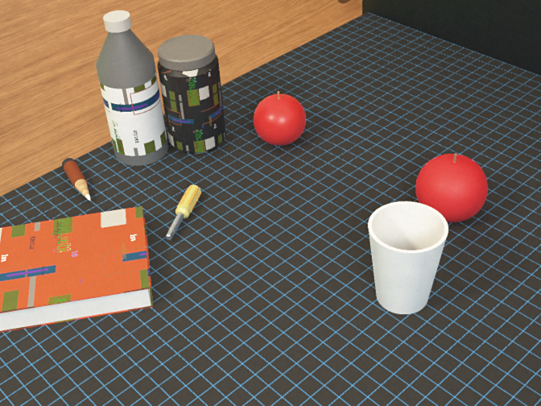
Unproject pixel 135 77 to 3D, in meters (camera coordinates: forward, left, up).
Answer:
(0.872, 0.155, 0.144)

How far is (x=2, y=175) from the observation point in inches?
95.89

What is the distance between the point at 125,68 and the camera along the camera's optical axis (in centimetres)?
86.5

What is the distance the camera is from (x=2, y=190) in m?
2.372

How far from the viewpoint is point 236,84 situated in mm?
1090

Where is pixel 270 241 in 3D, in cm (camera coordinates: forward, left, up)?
(82.4, 0.0, -4.1)

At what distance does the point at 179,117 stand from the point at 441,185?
12.87 inches

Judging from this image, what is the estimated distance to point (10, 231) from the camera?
0.816m

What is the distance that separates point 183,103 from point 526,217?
41.1 centimetres

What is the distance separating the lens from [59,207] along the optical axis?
888 mm

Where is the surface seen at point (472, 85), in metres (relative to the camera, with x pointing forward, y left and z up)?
(1.053, -0.278, 0.161)

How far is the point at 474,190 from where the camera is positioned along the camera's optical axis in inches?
31.13

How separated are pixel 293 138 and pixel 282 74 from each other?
0.641 ft

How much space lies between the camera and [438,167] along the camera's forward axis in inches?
31.55

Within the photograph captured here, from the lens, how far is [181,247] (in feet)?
2.698

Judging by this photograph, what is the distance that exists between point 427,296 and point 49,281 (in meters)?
0.371
